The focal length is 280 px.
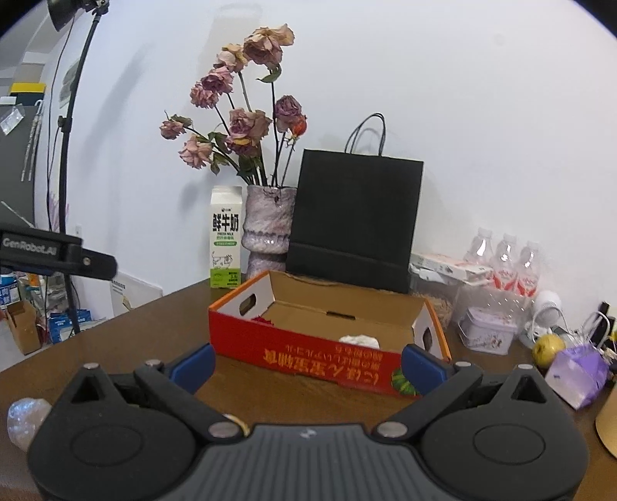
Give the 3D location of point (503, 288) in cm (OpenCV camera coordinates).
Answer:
(41.9, 2.3, 51.5)

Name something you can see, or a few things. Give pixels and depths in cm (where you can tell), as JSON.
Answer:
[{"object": "purple packet", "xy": [579, 376]}, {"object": "brown table", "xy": [154, 332], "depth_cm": 43.4}, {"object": "black paper bag", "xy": [355, 224], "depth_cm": 55.3}, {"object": "yellow fruit", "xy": [548, 349], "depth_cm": 38.7}, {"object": "tin", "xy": [488, 332], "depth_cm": 46.7}, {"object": "milk carton", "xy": [226, 239], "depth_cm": 62.7}]

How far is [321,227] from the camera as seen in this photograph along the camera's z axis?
58.2 cm

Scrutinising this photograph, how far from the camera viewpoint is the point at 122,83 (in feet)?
2.803

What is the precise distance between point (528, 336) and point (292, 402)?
558 millimetres

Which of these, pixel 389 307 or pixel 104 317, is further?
pixel 104 317

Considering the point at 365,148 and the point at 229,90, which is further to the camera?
the point at 365,148

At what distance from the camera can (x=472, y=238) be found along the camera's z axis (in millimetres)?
567

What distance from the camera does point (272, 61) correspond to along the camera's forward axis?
37.2 centimetres

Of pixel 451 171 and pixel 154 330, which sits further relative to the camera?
pixel 451 171

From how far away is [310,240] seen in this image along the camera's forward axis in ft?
1.958

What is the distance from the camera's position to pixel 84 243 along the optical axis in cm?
120.4

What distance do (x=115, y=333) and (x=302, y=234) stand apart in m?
0.417

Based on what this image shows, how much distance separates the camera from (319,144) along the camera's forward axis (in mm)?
647

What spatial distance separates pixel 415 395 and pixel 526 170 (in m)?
0.542

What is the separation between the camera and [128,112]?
872 millimetres

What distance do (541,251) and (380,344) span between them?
0.449 m

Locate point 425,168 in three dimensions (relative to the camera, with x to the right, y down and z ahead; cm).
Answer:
(26.0, -24.5, 57.1)
